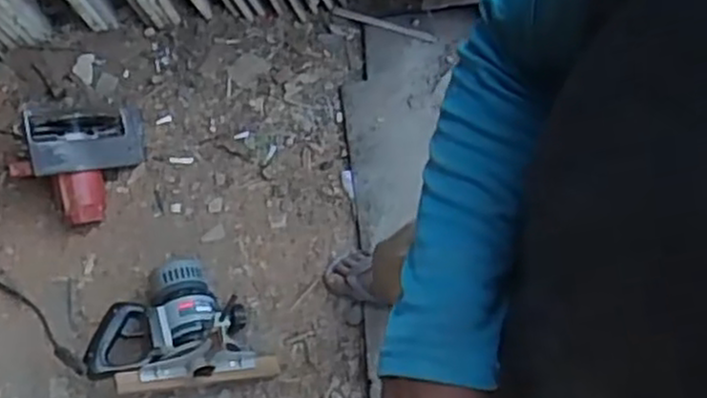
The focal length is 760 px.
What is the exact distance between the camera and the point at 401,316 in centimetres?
43.7

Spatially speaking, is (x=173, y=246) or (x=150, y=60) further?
(x=150, y=60)

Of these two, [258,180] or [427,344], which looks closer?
[427,344]

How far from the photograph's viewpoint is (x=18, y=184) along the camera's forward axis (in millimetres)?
1583

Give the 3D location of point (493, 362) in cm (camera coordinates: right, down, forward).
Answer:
(7.6, 8.8, 41.3)

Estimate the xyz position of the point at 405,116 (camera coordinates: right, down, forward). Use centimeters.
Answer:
(11.6, -18.1, 166.9)

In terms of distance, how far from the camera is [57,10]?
5.466 feet

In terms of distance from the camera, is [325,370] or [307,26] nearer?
[325,370]

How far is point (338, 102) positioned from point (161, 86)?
40.5cm

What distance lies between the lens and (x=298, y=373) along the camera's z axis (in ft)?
4.807

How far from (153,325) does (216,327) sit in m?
0.139

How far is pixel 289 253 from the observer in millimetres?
1554

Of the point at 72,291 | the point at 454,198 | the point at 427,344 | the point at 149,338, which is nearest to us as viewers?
the point at 427,344

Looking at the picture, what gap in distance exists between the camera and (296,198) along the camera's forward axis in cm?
161.2

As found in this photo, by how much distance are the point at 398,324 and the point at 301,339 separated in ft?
3.528

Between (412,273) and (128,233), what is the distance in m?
1.230

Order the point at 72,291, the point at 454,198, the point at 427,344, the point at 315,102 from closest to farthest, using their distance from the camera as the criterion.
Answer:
the point at 427,344, the point at 454,198, the point at 72,291, the point at 315,102

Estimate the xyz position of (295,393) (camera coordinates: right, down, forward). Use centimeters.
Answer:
(-11.1, 37.0, 145.7)

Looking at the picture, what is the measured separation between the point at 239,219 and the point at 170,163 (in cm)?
20.3

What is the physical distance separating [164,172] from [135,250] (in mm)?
182

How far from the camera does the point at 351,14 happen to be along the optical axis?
1784 millimetres

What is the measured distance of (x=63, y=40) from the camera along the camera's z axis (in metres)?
1.727

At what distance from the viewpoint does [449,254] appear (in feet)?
1.450
